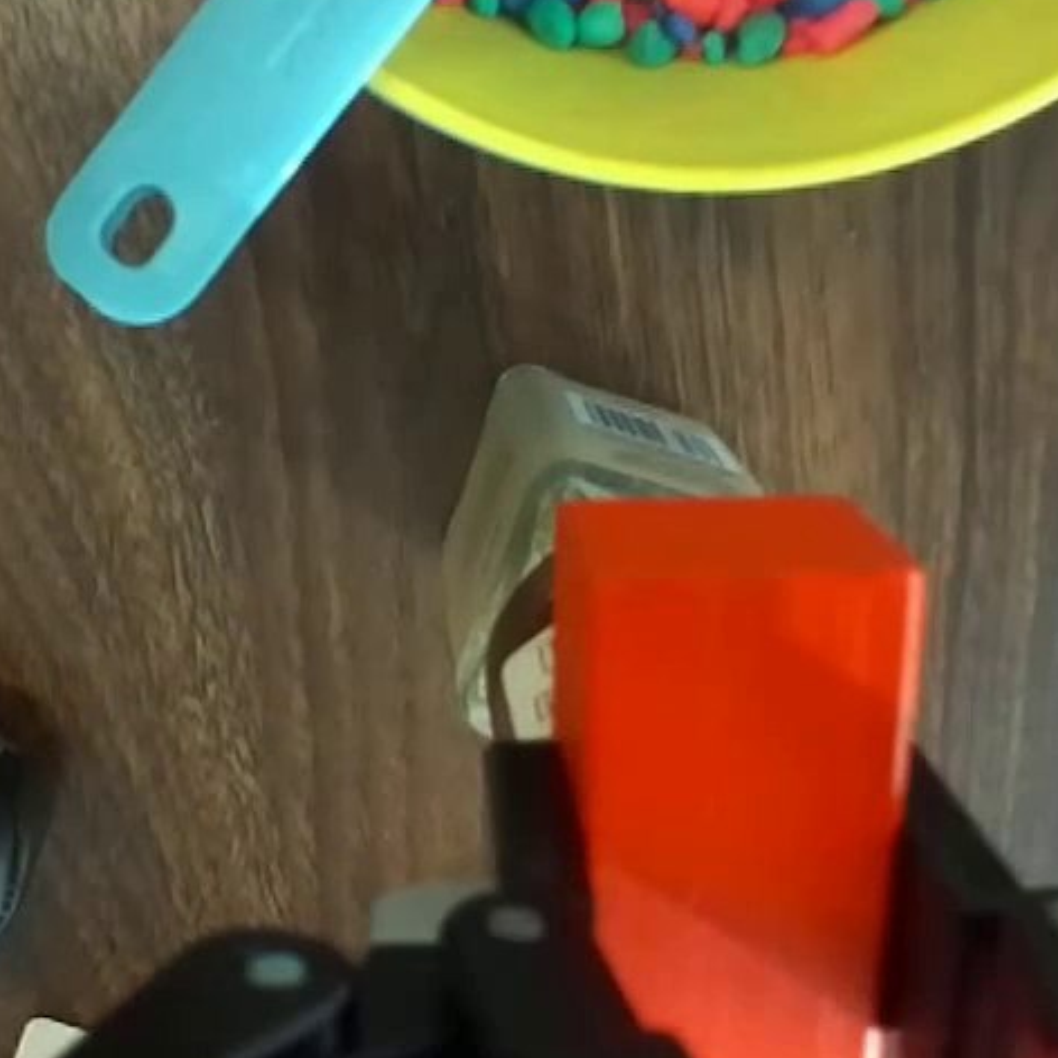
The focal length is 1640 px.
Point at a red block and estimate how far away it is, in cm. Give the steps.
Pixel: (738, 601)
Edges: (586, 830), (899, 830)
Size in the image = 899 − 586 = 313 px
Physical size ≈ 2.8 cm
Distance from the camera = focal length × physical size ÷ size in the image = 1640 × 2.8 ÷ 313 = 14.7 cm
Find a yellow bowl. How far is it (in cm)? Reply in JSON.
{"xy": [700, 131], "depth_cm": 22.4}
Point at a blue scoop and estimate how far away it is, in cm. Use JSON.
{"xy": [301, 23], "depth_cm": 20.1}
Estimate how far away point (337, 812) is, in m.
0.34
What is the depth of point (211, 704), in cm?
32.5
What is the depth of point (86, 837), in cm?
33.6
